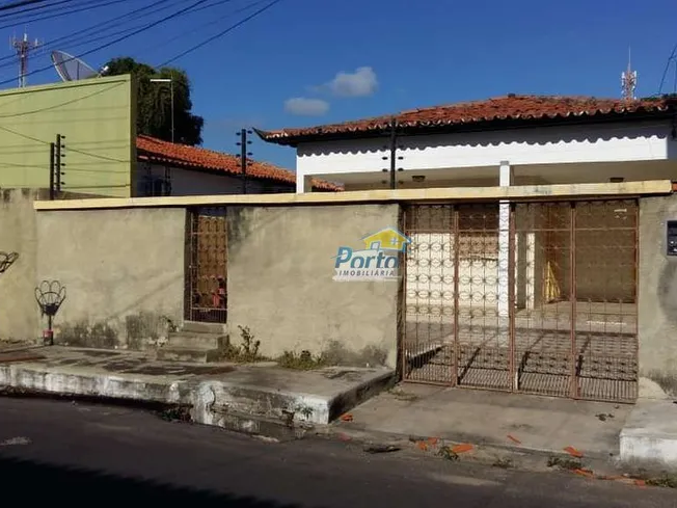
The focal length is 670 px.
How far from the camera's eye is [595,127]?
1160 centimetres

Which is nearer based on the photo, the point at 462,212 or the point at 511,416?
the point at 511,416

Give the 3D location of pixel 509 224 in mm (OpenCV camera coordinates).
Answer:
(1884, -321, 7256)

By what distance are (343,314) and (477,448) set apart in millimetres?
2903

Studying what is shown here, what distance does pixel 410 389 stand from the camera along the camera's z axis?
765 cm

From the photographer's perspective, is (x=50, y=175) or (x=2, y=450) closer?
(x=2, y=450)

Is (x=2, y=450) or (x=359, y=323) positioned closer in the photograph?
(x=2, y=450)

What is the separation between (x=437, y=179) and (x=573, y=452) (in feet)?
30.8

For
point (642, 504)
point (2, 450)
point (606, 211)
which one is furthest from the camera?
point (606, 211)

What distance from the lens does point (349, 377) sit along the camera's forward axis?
747 cm

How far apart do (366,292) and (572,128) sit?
606 centimetres

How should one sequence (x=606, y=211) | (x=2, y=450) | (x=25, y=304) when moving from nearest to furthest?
(x=2, y=450) → (x=606, y=211) → (x=25, y=304)

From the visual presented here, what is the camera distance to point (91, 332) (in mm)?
10444

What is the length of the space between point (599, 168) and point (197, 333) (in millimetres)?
8029

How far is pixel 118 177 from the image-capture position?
12.3 meters

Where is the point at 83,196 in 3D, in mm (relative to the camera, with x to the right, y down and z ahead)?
(-4491, -1008, 12006)

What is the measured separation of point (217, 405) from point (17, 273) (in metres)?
5.96

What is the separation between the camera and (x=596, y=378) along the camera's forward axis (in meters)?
7.33

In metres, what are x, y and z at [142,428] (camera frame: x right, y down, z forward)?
(-1.91, 1.70, 6.61)

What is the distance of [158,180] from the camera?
16.7m

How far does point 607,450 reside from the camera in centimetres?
539

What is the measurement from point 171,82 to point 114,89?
14.1 metres

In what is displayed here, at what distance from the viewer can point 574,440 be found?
5.66 m
